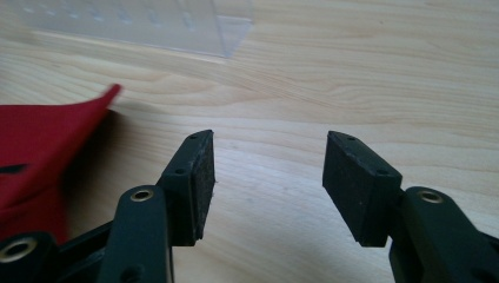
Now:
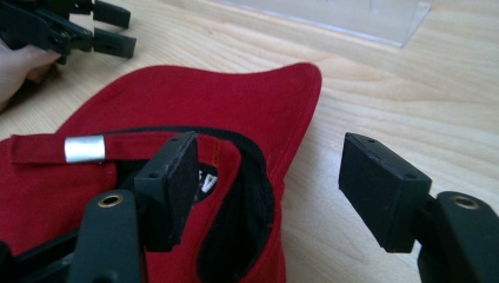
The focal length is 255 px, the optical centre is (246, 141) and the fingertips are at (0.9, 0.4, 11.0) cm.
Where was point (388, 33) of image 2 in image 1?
[211, 47]
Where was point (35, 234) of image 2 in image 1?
out of view
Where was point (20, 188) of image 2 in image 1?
out of view
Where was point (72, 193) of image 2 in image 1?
out of view
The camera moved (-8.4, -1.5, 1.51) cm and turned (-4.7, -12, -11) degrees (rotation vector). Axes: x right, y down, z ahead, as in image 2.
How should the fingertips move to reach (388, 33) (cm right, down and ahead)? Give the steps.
Same point in image 1: (211, 47)
Lens distortion: small
With the camera's turn undone = (211, 47) rotated by (4.7, 12, 11) degrees = (285, 22)
Disparity in x = 285 - 388 = -103 px
Pixels from centre = 285 - 246 = 39 px
Depth = (focal length × move right - pixels from centre × move ahead) / disparity = (255 × (-8.4) - 39 × 1.51) / (-103) = (-2142 - 58.89) / (-103) = -2200.89 / (-103) = 21.4 cm
Right of the camera ≈ 12.1 cm
Down from the camera ≈ -9.2 cm
From the fingertips = (right, down, depth) - fingertips = (12.1, -9.2, 21.4) - (0.9, 0.4, 11.0) = (11.2, -9.6, 10.4) cm
Between the fingers? no
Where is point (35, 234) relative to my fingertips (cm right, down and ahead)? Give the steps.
Same point in image 1: out of view, so can't triangulate
Depth by eye ≈ 16.6 cm
Right of the camera ≈ -13.9 cm
Down from the camera ≈ 6.1 cm
From the fingertips = (right, down, depth) - fingertips = (-13.9, 6.1, 16.6) - (0.9, 0.4, 11.0) = (-14.8, 5.7, 5.6) cm
Between the fingers? no
